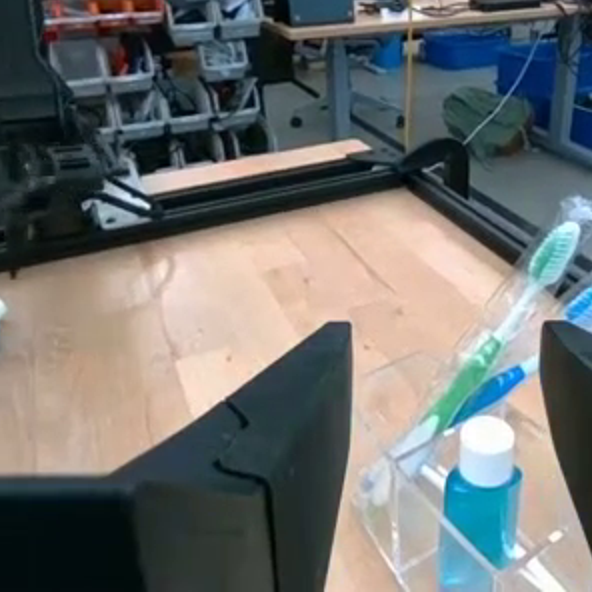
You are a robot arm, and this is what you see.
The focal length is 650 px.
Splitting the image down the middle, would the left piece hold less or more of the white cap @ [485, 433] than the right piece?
less
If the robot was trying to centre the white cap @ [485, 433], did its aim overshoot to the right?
no
